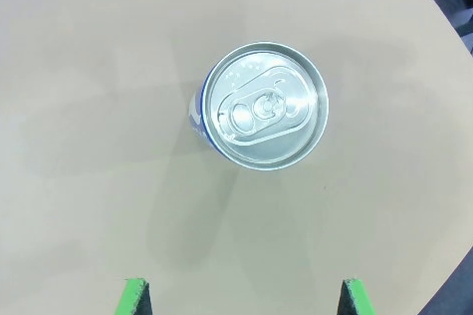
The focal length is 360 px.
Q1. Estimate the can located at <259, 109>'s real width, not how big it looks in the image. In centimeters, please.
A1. 5.3 cm.

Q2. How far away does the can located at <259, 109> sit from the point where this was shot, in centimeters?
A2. 13.9 cm.

